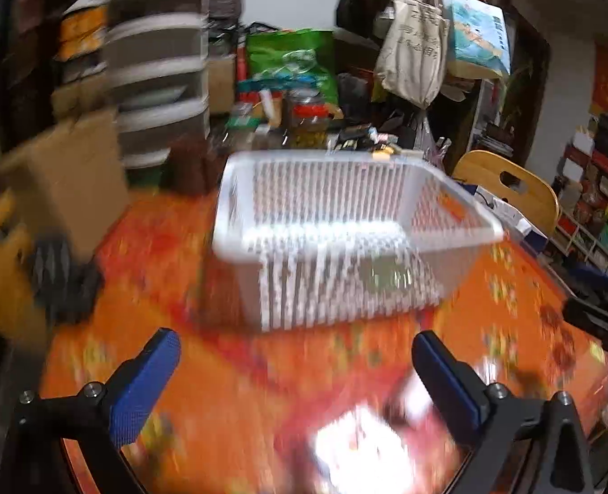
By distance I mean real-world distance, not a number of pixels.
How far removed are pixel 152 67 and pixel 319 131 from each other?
0.410 m

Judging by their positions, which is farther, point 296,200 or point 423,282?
point 296,200

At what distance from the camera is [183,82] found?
481mm

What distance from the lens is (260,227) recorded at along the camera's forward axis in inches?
16.06

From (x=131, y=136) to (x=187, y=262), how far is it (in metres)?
0.334

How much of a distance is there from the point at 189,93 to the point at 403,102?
84.1cm

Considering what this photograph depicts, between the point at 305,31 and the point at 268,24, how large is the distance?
0.328 metres

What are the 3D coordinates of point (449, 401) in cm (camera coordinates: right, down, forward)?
(4.8, 5.0, 7.1)

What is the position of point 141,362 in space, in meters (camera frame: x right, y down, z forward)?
(-0.055, 0.040, 0.076)

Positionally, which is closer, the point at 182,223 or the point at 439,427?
the point at 439,427

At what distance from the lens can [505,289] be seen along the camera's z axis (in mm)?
357

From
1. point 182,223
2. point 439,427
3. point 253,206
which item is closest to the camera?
point 439,427

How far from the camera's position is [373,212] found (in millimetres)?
435

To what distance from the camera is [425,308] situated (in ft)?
1.058

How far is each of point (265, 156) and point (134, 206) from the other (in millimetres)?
309

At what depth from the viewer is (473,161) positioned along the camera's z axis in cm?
75.8

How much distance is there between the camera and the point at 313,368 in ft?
0.837

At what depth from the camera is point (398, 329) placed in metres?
0.297

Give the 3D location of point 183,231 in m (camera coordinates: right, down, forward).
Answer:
(-0.196, -0.026, 0.419)

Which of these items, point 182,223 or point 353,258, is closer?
point 353,258

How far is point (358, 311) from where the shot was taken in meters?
0.274

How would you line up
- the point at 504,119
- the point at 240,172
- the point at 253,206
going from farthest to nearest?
the point at 504,119 → the point at 253,206 → the point at 240,172

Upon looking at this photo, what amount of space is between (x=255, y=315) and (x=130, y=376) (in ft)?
0.607
